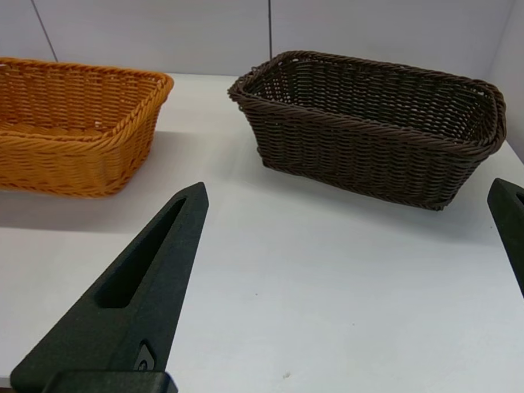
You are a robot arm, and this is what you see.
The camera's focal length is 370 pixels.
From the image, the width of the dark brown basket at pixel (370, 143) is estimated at 262 mm.
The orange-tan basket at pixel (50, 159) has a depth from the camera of 366 mm.
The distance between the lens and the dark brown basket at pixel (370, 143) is 363 mm.
